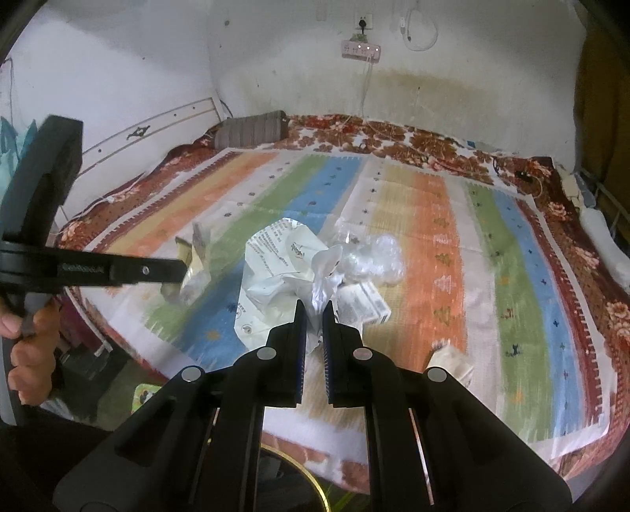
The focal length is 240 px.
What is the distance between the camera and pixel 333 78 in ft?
3.218

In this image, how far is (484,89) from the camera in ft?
2.267

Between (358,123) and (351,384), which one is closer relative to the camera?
(351,384)

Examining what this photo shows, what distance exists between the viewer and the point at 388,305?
0.369 m

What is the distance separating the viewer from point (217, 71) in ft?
3.756

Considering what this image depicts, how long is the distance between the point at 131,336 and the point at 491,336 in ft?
2.031

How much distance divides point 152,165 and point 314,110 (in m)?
0.873

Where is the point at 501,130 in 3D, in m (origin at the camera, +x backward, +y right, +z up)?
(-0.764, 0.881, 0.551)

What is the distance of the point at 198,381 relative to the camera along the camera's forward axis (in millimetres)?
61

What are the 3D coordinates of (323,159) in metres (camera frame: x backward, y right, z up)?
(-0.849, 0.039, 0.332)

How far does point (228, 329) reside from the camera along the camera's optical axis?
0.341 m

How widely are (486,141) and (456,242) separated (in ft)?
2.583

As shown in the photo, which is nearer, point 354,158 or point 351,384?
point 351,384

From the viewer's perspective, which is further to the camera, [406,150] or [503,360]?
[406,150]

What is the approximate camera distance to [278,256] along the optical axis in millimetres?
165

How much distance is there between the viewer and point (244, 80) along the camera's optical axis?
3.763ft

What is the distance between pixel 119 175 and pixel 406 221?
47.55 inches
